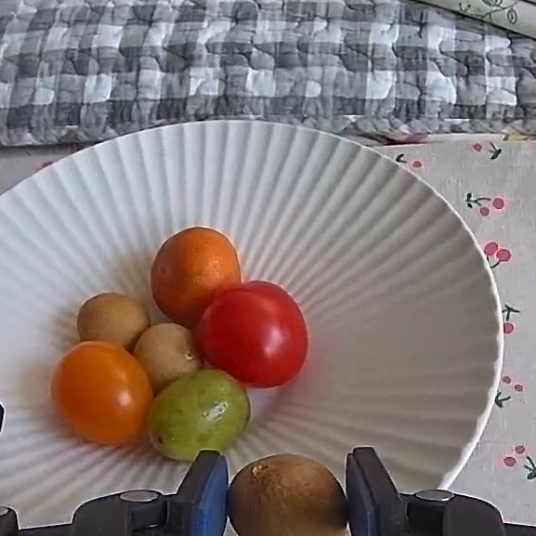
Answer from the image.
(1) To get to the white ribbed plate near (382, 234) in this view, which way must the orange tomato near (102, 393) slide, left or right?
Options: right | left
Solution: right
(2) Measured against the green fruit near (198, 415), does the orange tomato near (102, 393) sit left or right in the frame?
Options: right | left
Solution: left
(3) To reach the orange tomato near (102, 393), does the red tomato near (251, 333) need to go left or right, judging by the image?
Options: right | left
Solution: left
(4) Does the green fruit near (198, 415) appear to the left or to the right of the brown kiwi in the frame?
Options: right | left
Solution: left
